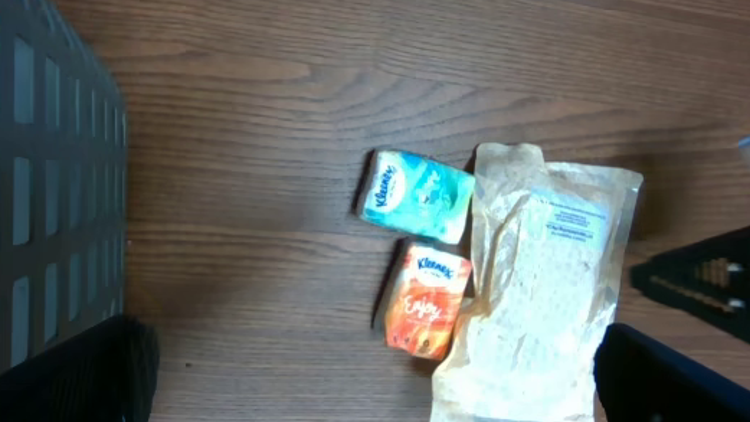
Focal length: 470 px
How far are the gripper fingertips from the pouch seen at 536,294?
About 0.274 metres.
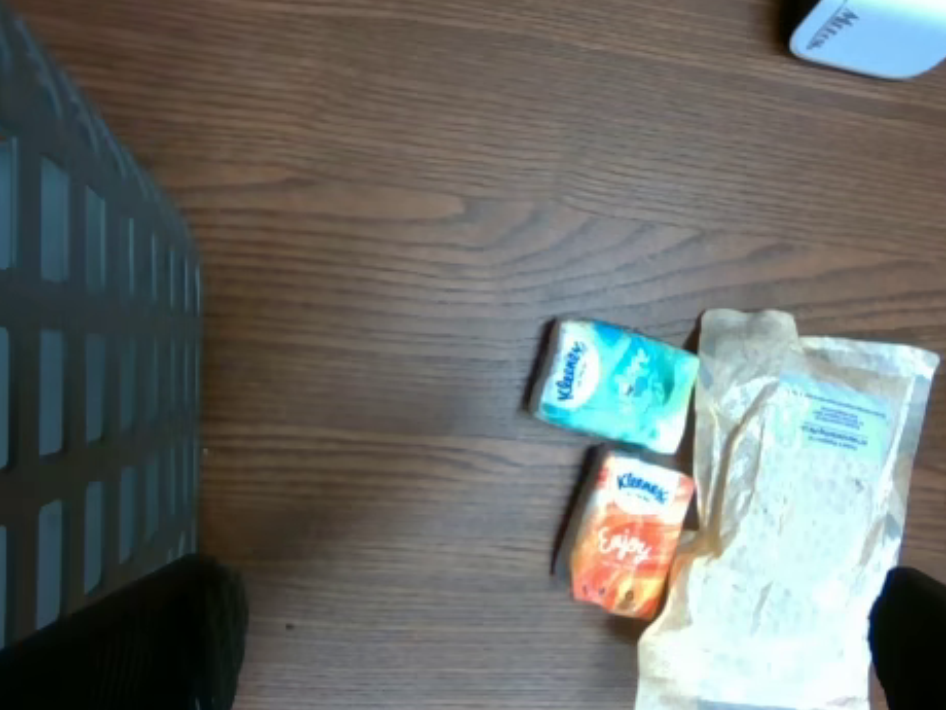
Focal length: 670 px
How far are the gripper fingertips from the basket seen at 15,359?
About 0.113 metres.
